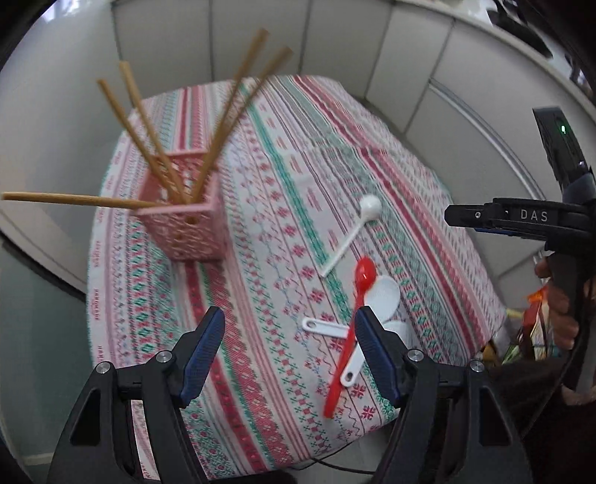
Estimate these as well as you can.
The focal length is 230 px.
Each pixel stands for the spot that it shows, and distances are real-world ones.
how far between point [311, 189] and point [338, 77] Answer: 40.3 in
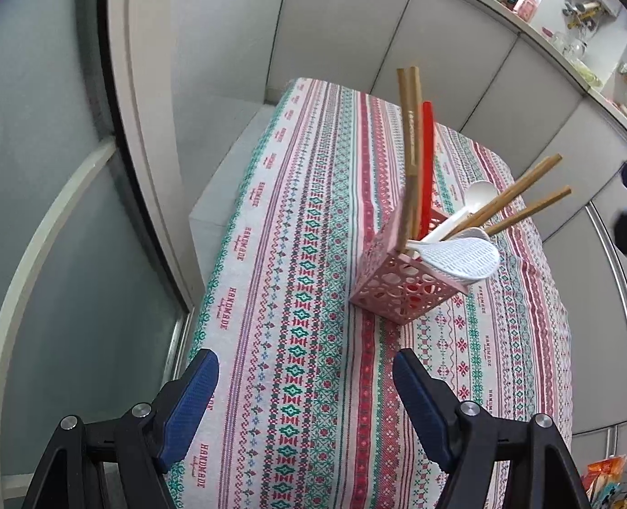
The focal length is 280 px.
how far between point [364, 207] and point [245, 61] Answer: 25.7 in
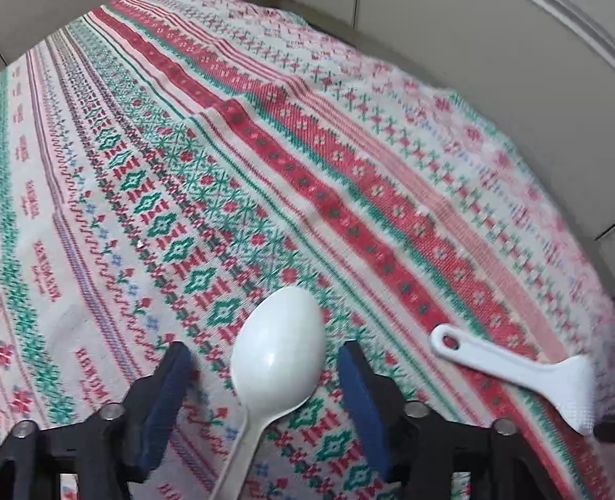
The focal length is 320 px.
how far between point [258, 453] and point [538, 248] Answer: 7.3 in
